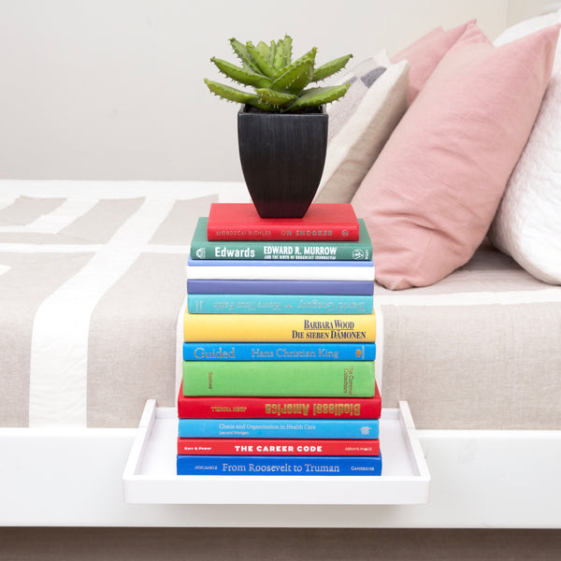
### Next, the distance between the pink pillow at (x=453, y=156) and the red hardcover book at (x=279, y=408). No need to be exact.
Roughly 47 cm in a straight line.

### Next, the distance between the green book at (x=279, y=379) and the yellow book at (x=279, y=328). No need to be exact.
Roughly 6 cm in a straight line.

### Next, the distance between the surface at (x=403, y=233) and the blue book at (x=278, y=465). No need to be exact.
Roughly 42 cm in a straight line.

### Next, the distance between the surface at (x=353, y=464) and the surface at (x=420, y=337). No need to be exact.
Roughly 21 cm in a straight line.

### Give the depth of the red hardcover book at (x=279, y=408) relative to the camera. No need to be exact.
Close to 131 cm.

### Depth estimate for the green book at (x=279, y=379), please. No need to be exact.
131 cm.

